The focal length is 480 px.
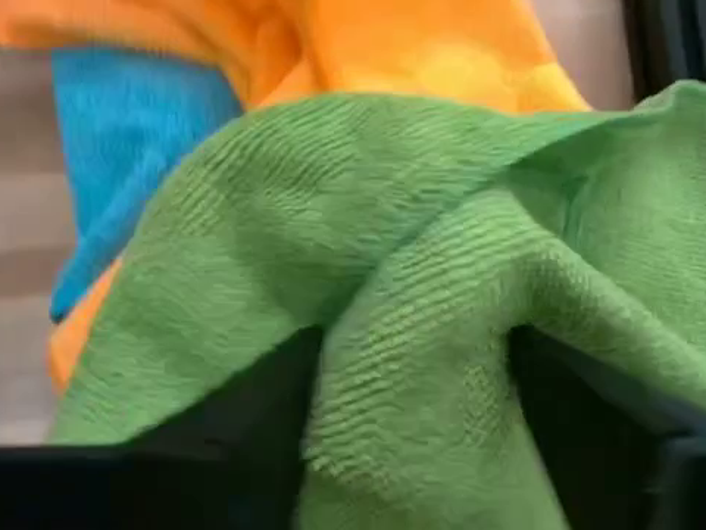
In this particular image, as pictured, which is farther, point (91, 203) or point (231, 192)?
point (91, 203)

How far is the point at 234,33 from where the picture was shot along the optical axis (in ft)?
0.505

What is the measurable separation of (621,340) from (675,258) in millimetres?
39

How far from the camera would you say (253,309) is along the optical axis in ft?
0.347

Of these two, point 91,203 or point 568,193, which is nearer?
point 568,193

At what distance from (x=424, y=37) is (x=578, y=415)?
0.378ft

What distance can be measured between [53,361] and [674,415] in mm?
152

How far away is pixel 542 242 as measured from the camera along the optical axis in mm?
92

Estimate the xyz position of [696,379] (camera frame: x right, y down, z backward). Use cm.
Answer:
(6.8, 2.3, -9.1)

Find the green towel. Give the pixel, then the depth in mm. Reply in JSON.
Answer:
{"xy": [414, 315], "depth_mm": 89}

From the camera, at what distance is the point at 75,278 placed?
5.92 inches

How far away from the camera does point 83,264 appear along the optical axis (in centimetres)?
15.1

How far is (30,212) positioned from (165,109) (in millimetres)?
71

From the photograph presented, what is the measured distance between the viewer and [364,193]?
97mm

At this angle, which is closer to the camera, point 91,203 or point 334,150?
point 334,150

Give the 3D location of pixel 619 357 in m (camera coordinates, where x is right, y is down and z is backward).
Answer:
(0.054, 0.018, -0.092)

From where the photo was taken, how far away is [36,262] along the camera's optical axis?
7.01 inches

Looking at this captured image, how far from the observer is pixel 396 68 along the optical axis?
5.33 inches
